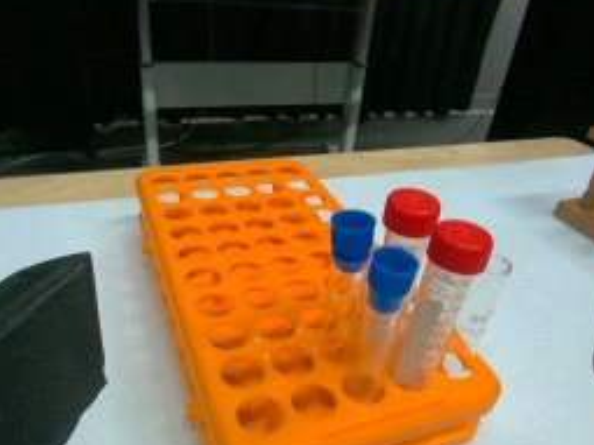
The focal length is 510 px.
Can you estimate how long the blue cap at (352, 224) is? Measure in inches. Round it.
Around 1 in, longest side.
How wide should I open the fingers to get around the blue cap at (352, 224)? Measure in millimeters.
14 mm or so.
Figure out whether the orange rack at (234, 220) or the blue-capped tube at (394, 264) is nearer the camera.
The blue-capped tube, by the look of it.
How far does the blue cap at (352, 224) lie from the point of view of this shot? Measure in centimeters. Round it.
About 19 cm.
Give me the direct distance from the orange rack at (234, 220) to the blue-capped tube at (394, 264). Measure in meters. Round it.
Roughly 0.15 m.
